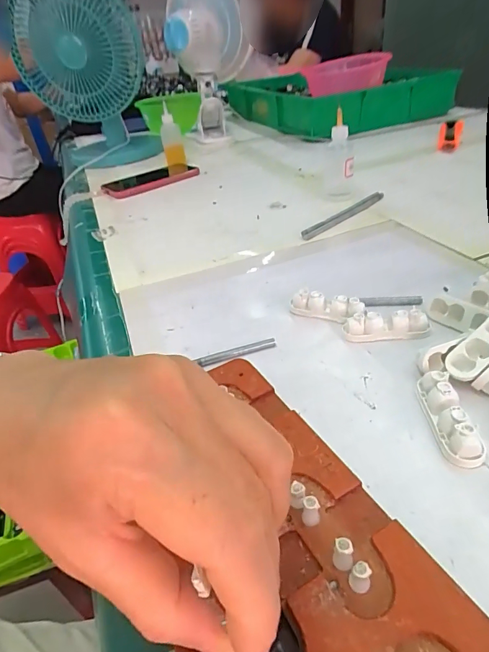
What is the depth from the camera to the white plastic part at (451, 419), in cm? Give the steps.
Edges: (424, 373), (472, 469)
Physical size across the line of sight: about 6.0 cm
Apparent size = sqrt((472 - 424)^2 + (469 - 373)^2) = 107 px
Focal length: about 400 px
Depth = focal length * physical size / apparent size = 400 * 6.0 / 107 = 22.4 cm
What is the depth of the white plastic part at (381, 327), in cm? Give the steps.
Edges: (342, 328), (430, 323)
Physical size across the line of sight: about 6.4 cm
Apparent size = sqrt((430 - 342)^2 + (328 - 323)^2) = 88 px
Depth = focal length * physical size / apparent size = 400 * 6.4 / 88 = 29.1 cm
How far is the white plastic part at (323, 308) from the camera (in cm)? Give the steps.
Edges: (290, 300), (362, 311)
Physical size across the line of sight: about 5.9 cm
Apparent size = sqrt((362 - 290)^2 + (311 - 300)^2) = 73 px
Depth = focal length * physical size / apparent size = 400 * 5.9 / 73 = 32.3 cm
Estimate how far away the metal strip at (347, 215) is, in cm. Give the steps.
Edges: (301, 238), (383, 193)
Physical size across the line of sight: about 11.2 cm
Apparent size = sqrt((383 - 301)^2 + (238 - 193)^2) = 94 px
Depth = focal length * physical size / apparent size = 400 * 11.2 / 94 = 47.7 cm
